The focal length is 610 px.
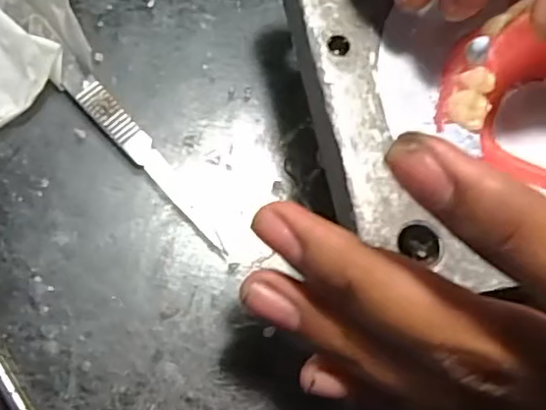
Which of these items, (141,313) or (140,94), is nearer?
(141,313)

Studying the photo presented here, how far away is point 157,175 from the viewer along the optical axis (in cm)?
19.7

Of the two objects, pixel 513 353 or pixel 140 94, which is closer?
pixel 513 353

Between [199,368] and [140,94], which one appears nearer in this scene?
[199,368]

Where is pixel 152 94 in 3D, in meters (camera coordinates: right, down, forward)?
(-0.042, -0.038, 0.207)

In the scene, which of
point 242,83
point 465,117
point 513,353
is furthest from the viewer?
point 242,83

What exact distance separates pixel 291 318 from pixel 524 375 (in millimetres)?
51

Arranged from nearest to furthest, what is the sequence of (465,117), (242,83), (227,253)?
(465,117) → (227,253) → (242,83)

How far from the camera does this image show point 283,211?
0.498 feet

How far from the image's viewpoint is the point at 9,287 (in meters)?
0.177

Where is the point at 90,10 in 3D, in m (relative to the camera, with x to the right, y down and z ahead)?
(-0.067, -0.071, 0.213)

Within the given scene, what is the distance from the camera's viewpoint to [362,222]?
0.161 m

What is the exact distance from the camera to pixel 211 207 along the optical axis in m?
0.197

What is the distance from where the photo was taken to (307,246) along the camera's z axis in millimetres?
148

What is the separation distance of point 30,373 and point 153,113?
0.092 m

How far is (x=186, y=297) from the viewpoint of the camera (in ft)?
0.613

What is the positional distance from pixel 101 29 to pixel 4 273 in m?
0.093

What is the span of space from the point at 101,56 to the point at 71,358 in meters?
0.104

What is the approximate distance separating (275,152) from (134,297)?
0.067m

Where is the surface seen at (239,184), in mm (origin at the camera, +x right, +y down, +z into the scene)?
(-12, -7, 201)

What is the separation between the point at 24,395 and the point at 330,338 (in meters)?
0.087

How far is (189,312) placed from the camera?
0.185 metres

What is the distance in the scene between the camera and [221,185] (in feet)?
0.656
